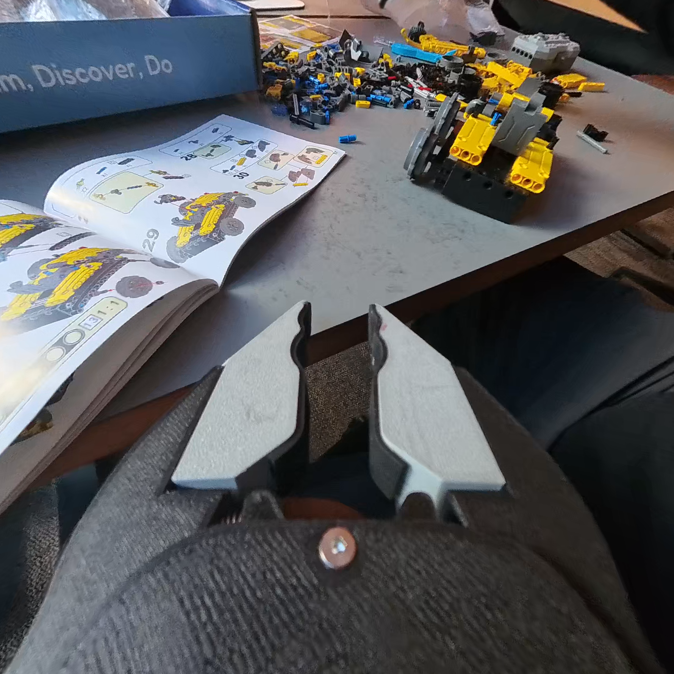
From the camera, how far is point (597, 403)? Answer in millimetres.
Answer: Looks like 258 millimetres.
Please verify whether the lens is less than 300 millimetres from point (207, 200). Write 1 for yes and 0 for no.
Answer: 1
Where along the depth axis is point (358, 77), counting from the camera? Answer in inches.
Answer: Point (358, 77) sits about 14.3 inches away.
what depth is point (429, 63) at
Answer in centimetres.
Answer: 43.8 centimetres.
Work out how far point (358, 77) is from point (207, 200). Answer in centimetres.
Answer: approx 30.3 centimetres
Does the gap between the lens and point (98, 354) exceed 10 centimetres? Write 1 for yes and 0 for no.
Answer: 1
